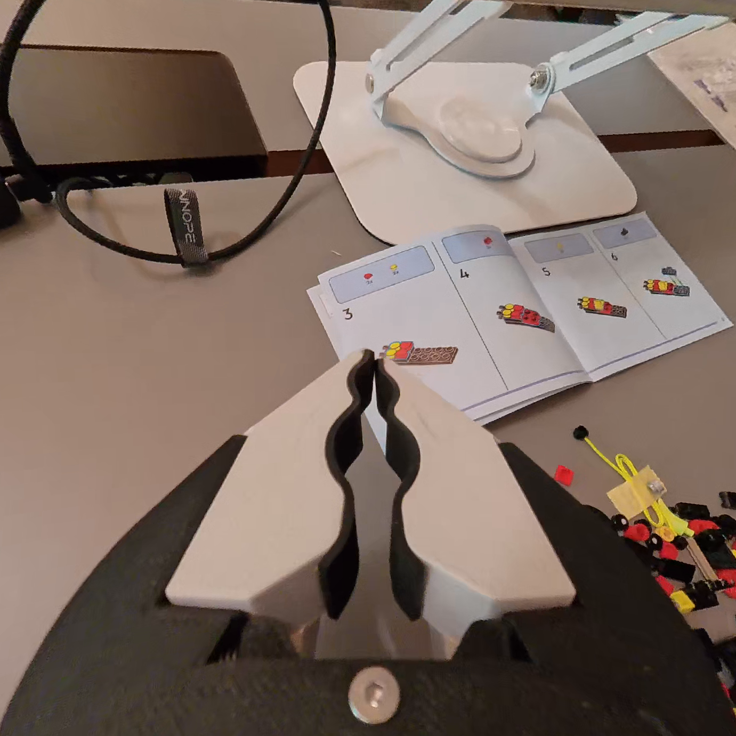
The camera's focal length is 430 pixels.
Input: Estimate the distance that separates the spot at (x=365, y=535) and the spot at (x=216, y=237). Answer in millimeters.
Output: About 168 mm.
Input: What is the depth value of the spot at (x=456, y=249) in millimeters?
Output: About 233 mm.
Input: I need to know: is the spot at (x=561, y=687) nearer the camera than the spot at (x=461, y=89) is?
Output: Yep.
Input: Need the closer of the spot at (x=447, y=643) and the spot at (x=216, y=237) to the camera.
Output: The spot at (x=447, y=643).
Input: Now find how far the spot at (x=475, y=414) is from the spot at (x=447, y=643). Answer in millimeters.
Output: About 95 mm.
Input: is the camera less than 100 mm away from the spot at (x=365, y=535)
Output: Nope.
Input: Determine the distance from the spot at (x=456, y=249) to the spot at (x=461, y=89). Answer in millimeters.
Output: About 181 mm.
